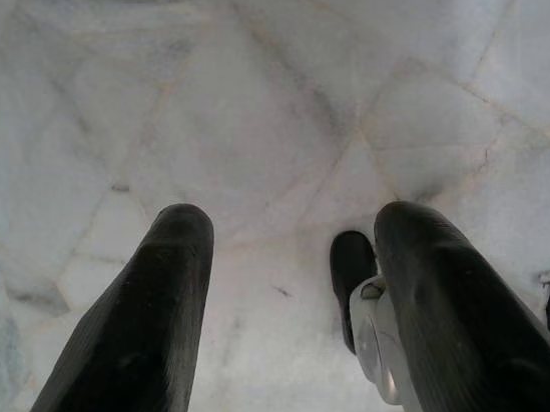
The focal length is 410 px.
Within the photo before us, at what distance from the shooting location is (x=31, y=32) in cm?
69.4

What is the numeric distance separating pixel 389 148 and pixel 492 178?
16.6 centimetres

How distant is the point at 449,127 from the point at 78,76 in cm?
61.9

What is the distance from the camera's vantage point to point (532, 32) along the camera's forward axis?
63.8 cm

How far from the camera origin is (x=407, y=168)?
0.64m

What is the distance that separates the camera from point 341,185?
2.132 feet

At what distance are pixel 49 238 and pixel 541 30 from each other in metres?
0.87

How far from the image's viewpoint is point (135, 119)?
26.63 inches

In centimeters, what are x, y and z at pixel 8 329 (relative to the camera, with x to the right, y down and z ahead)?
(-46.7, 21.7, 69.9)

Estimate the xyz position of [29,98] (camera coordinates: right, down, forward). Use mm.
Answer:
(-428, -187, 694)

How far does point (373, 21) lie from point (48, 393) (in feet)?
2.30

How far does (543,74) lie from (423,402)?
72.4cm

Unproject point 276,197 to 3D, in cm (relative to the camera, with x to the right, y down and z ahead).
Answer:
(0.0, -1.4, 65.7)

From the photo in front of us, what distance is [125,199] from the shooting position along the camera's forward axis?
0.68 m

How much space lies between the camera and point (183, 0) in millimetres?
670

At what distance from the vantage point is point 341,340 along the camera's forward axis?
0.65 m

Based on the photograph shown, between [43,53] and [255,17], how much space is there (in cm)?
37.4

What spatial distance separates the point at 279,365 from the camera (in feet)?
2.17
